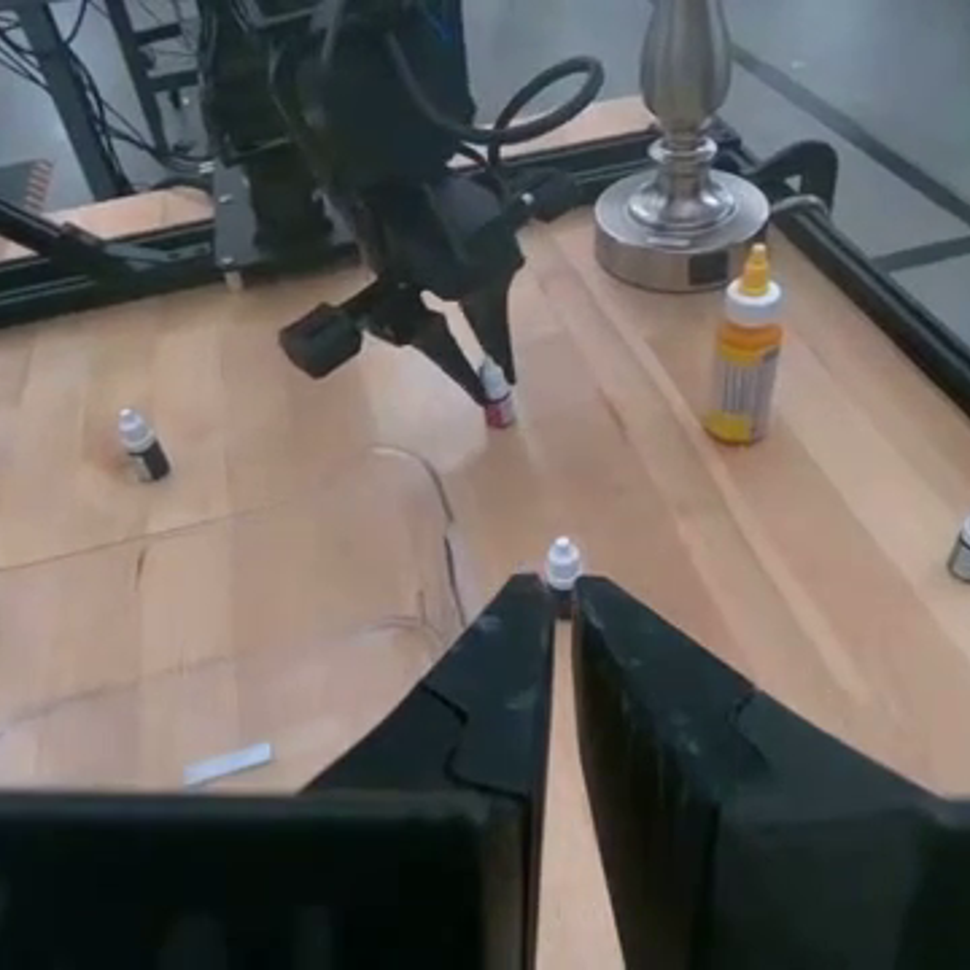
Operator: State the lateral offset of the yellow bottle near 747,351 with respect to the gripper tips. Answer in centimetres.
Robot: Just about 12.6 centimetres right.
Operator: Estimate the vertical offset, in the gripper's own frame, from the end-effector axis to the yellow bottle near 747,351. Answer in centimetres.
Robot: Go 3.9 centimetres down.
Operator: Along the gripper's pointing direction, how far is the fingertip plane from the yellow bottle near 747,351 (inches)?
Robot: Still 14.1 inches.
